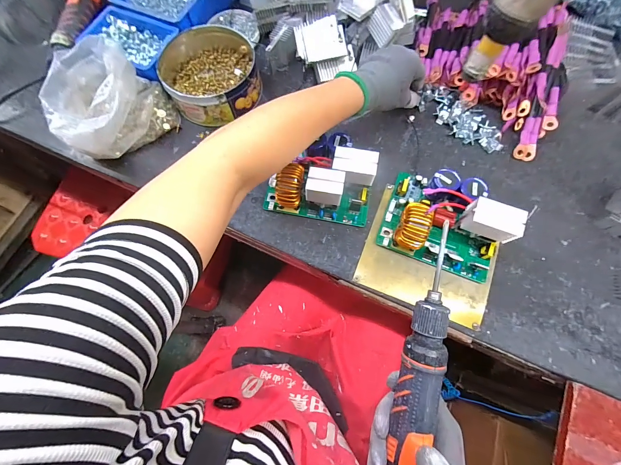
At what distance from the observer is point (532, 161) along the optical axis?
427 millimetres

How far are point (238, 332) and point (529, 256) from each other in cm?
47.0

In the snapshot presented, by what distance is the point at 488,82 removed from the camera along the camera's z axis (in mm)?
446

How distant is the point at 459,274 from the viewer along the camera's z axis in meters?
0.371

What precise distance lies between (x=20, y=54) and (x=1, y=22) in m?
0.050

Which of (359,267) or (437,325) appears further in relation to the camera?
(359,267)

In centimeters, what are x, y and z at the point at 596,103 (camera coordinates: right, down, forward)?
(44.7, -20.3, 44.0)

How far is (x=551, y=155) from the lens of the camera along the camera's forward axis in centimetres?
42.9

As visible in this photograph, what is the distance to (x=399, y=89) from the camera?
0.375m

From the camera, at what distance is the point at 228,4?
537 mm

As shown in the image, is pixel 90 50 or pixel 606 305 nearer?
pixel 606 305

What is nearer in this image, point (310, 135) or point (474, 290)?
point (310, 135)

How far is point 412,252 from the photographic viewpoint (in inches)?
14.99

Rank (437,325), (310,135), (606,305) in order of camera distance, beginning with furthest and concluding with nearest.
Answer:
(606,305), (310,135), (437,325)

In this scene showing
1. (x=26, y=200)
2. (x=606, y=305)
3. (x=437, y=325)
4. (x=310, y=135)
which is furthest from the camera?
(x=26, y=200)

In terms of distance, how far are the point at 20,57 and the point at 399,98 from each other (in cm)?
69.8

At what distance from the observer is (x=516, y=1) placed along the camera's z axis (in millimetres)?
214

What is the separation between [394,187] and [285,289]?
261mm

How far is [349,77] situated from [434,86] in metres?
0.185

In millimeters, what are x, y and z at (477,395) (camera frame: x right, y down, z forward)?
(428, 419, 720)

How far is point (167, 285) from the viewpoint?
0.192 metres

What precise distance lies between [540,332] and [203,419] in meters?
0.394

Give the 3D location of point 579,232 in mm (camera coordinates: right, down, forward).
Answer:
(373, 0, 390)
